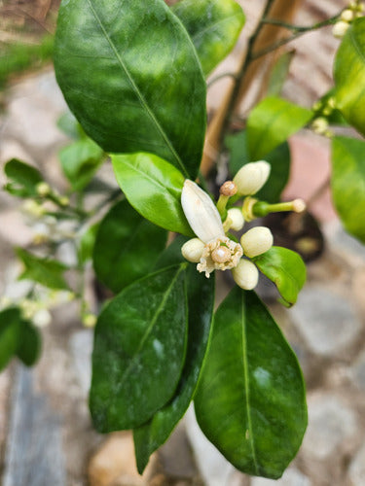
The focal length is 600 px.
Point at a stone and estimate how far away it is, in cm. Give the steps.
Position in the image: (327, 426)
Edges: (318, 460), (334, 396)
Apparent size = sqrt((334 - 318)^2 + (460 - 396)^2) = 66 px
Actual size ≈ 5.5 cm
Distance = focal length * actual size / apparent size = 600 * 5.5 / 66 = 50.0 cm
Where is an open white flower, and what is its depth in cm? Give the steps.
Position in the image: (206, 233)
Edges: (187, 180), (221, 269)
Apparent size = sqrt((221 - 187)^2 + (269 - 180)^2) = 95 px
Actual size ≈ 3.2 cm
Distance = focal length * actual size / apparent size = 600 * 3.2 / 95 = 20.2 cm
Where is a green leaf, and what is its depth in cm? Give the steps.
Position in the image: (190, 368)
Edges: (141, 471), (211, 279)
Apparent size = sqrt((211 - 141)^2 + (471 - 279)^2) = 204 px
Actual size ≈ 7.5 cm
Distance = focal length * actual size / apparent size = 600 * 7.5 / 204 = 22.1 cm
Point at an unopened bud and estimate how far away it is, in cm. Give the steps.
Position in the image: (251, 177)
Edges: (237, 190), (267, 162)
Apparent size = sqrt((267 - 237)^2 + (190 - 162)^2) = 41 px
Actual size ≈ 1.5 cm
Distance = focal length * actual size / apparent size = 600 * 1.5 / 41 = 22.0 cm
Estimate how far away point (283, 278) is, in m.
0.20
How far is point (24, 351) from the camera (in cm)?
38.4
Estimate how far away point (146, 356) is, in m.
0.23
